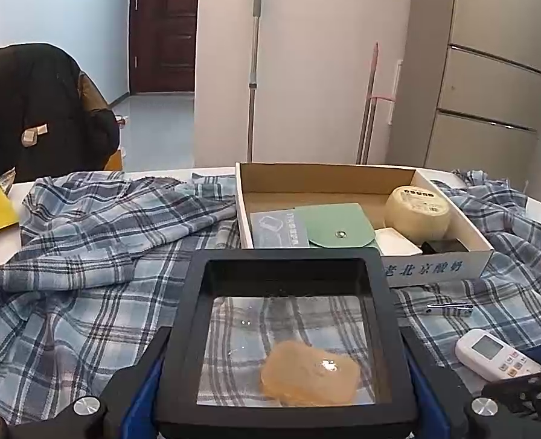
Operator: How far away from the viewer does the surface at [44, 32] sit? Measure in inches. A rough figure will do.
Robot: 80 inches from the camera.
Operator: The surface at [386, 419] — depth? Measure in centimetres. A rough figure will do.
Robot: Looks like 8 centimetres.
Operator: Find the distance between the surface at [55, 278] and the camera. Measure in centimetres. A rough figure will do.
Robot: Approximately 27 centimetres.
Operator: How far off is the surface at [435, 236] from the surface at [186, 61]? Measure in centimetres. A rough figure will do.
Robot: I'd say 419 centimetres.
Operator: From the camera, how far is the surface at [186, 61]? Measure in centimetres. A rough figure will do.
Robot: Maybe 395 centimetres.
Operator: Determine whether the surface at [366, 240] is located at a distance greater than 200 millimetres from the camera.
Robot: Yes
